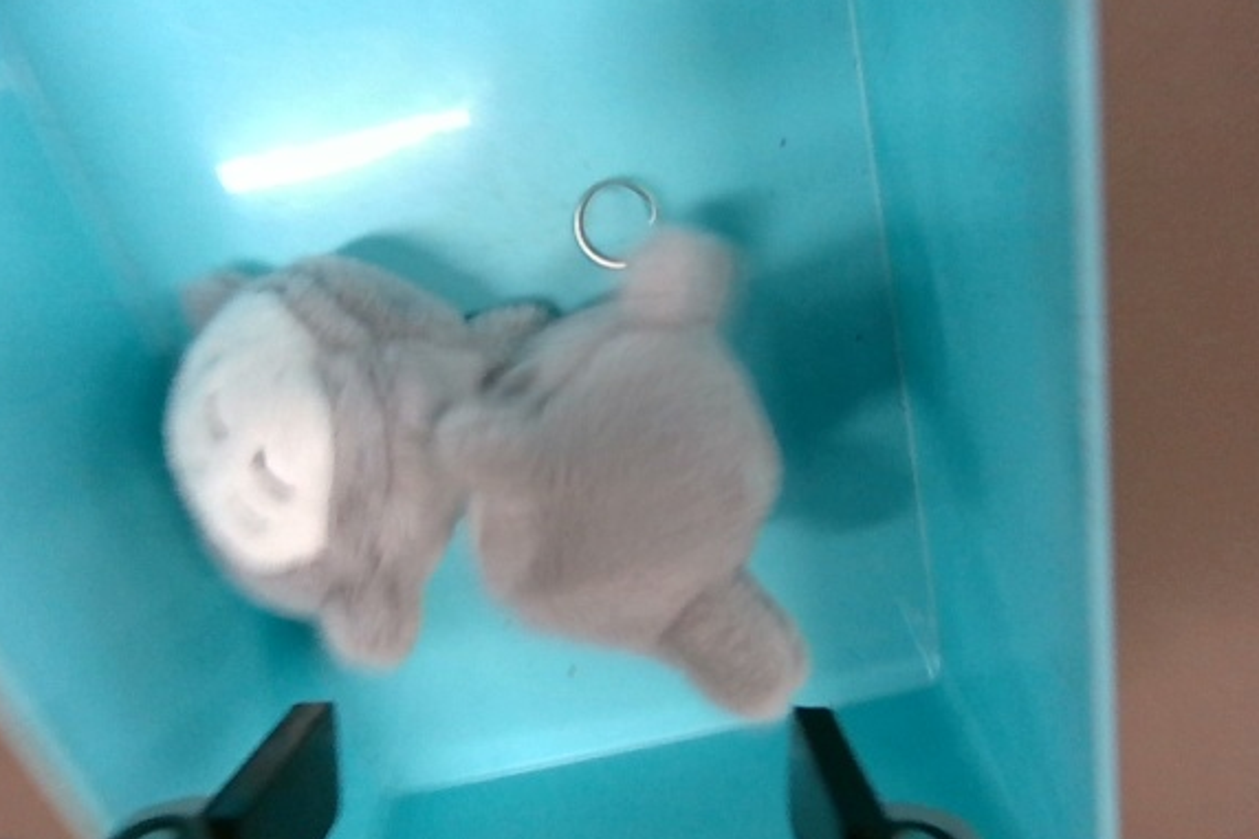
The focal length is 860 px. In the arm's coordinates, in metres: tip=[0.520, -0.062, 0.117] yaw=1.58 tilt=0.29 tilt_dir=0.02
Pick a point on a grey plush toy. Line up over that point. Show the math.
Grey plush toy: at (489, 476)
Going straight down, the gripper lands at: (572, 632)
Gap right in the image ≈ -0.018 m
Gap up in the image ≈ 0.039 m
Image right, in the arm's axes = (cos(yaw), sin(yaw)) = (cos(1.58), sin(1.58)) = (-0.009, 1.000)
Image up, in the arm's axes = (-sin(yaw), cos(yaw)) = (-1.000, -0.009)
Move = gap right · image right + gap up · image up = -0.018 · (-0.009, 1.000) + 0.039 · (-1.000, -0.009) = (-0.039, -0.018) m
New position = tip + move = (0.520, -0.062) + (-0.039, -0.018) = (0.481, -0.080) m
Length of the move = √((-0.039)² + (-0.018)²) = 0.043 m
Lined up to begin with (within 0.02 m)? 0.043 ≥ 0.02, so no
